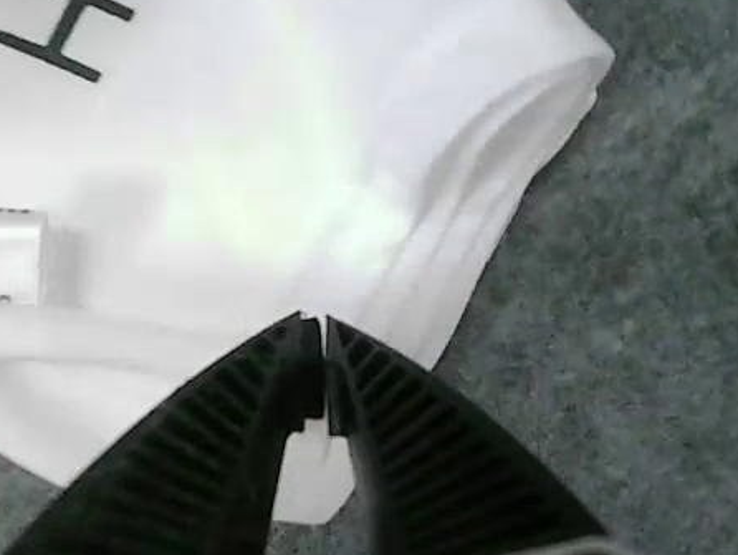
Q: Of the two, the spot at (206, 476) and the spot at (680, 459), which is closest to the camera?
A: the spot at (206, 476)
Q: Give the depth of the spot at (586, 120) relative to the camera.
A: approx. 6.2 inches
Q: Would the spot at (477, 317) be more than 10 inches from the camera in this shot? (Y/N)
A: N
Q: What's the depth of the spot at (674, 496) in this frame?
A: approx. 7.8 inches
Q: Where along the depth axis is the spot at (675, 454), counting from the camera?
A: approx. 7.6 inches
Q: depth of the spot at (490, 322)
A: approx. 7.0 inches
